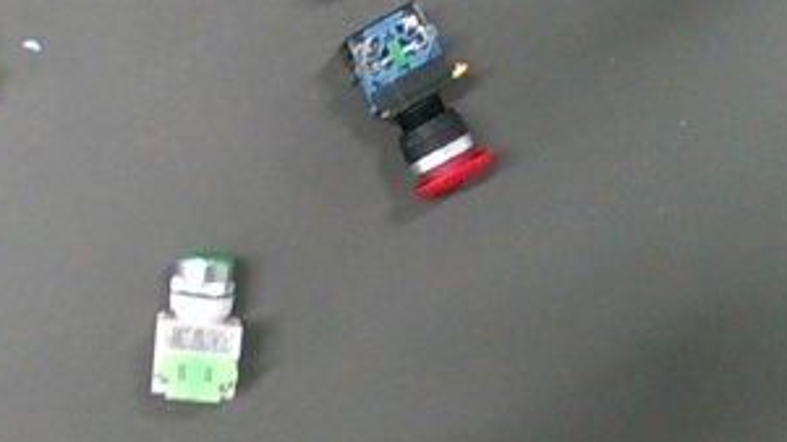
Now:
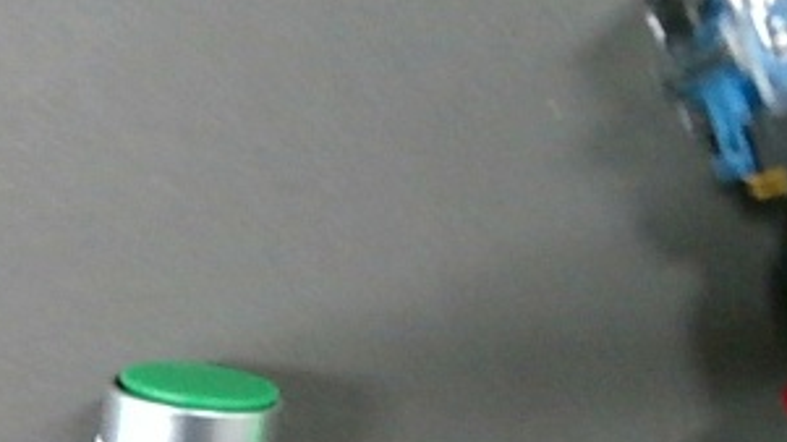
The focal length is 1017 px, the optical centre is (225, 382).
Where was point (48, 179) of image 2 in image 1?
[131, 149]
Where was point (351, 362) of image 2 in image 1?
[254, 201]
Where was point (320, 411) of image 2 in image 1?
[245, 222]
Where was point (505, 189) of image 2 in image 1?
[301, 128]
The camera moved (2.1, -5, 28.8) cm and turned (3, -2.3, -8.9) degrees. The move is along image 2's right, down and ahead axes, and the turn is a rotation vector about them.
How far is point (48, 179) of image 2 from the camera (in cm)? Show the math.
Same point in image 1: (131, 149)
Lens distortion: small
Corrected for the turn = (131, 149) rotated by (-3, 2.3, 8.9) degrees = (205, 196)
Shift in x = 205 - 48 = 157 px
Pixels from centre = 205 - 225 = -20 px
Depth = (focal length × move right - pixels from centre × move ahead) / shift = (1017 × 2.1 - (-20) × 28.8) / 157 = (2135.7 - (-576)) / 157 = 2711.7 / 157 = 17.3 cm
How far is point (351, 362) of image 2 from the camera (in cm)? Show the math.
Same point in image 1: (254, 201)
Lens distortion: small
Corrected for the turn = (254, 201) rotated by (-3, 2.3, 8.9) degrees = (318, 265)
Shift in y = 265 - 362 = -97 px
Pixels from centre = 265 - 382 = -117 px
Depth = (focal length × move down - pixels from centre × move ahead) / shift = (1017 × (-5) - (-117) × 28.8) / (-97) = (-5085 - (-3369.6)) / (-97) = -1715.4 / (-97) = 17.7 cm
